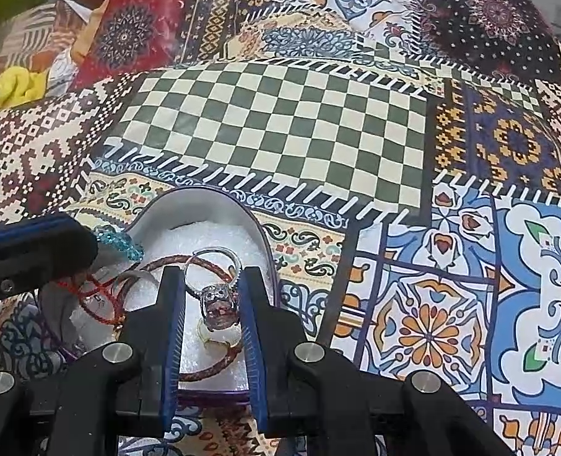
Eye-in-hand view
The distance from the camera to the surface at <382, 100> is 24.4 centimeters.
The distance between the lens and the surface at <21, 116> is 25.3 centimeters.
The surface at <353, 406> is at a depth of 6.9 centimeters.
